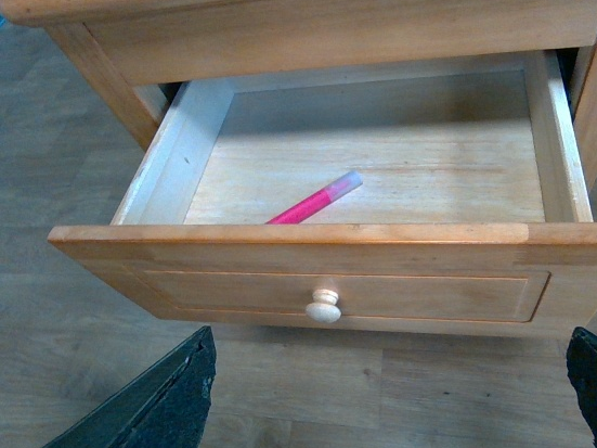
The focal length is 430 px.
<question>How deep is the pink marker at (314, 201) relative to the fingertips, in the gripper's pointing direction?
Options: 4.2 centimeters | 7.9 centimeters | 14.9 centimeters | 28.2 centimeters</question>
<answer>28.2 centimeters</answer>
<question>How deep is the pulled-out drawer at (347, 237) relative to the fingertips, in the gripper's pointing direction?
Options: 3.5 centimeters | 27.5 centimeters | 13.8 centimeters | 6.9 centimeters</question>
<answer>13.8 centimeters</answer>
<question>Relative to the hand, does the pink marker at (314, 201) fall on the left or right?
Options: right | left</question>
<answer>left</answer>
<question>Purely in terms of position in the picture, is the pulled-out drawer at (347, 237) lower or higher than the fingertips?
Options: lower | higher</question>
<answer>higher</answer>
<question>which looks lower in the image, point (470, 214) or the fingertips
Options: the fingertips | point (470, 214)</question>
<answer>the fingertips</answer>
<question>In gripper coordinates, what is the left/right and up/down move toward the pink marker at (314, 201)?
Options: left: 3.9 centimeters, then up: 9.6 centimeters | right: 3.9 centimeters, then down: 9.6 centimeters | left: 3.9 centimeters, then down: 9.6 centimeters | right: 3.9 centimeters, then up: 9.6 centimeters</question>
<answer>left: 3.9 centimeters, then down: 9.6 centimeters</answer>
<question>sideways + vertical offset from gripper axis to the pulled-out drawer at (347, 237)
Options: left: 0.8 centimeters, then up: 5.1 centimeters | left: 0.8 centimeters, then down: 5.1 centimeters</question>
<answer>left: 0.8 centimeters, then down: 5.1 centimeters</answer>
